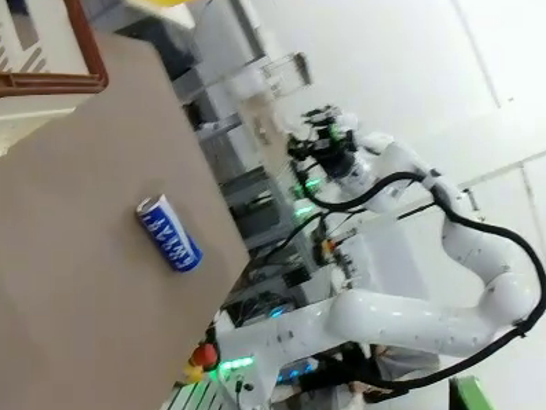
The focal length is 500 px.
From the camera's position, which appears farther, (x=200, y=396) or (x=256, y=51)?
(x=256, y=51)

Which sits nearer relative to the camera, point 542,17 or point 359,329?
point 359,329

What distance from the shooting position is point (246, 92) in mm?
2657

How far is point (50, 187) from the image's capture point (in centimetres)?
58.5

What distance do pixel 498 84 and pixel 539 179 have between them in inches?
37.15

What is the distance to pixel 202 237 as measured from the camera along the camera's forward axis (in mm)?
1012

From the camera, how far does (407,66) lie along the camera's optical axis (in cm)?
423.2

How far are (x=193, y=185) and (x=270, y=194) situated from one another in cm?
174.8

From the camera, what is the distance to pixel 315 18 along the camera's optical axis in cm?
430.0

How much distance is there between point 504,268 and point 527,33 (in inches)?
150.95

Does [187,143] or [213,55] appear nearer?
[187,143]

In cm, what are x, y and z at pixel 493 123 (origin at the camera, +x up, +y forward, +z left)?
(77.0, 414.2, -195.8)

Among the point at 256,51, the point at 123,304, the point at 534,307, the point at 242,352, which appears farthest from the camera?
the point at 256,51

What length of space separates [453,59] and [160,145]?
12.562ft

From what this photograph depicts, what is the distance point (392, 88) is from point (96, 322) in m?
4.12

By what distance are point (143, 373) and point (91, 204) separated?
24.3 centimetres

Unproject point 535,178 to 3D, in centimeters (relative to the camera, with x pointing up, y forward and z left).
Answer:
(29.2, 412.6, -239.2)

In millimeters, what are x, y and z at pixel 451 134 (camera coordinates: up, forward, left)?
(660, 4258, -1594)

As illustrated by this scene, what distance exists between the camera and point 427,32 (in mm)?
4129

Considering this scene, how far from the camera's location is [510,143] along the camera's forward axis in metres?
4.13

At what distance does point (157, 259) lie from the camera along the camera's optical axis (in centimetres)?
78.6

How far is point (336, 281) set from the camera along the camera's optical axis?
3.13 metres

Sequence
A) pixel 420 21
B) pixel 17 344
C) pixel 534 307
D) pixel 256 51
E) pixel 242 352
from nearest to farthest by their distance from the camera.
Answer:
pixel 17 344, pixel 534 307, pixel 242 352, pixel 256 51, pixel 420 21
